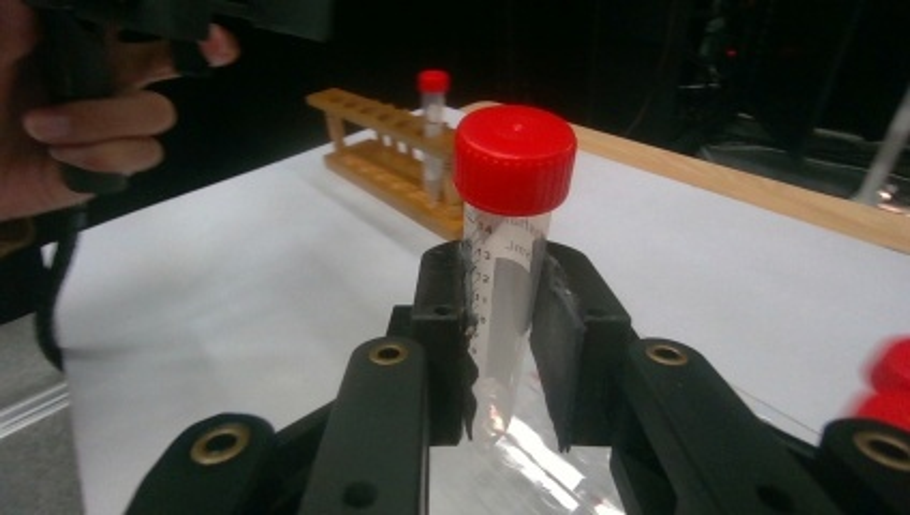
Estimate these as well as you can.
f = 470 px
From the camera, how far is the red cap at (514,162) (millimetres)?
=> 61
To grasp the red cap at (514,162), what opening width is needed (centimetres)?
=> 1.7
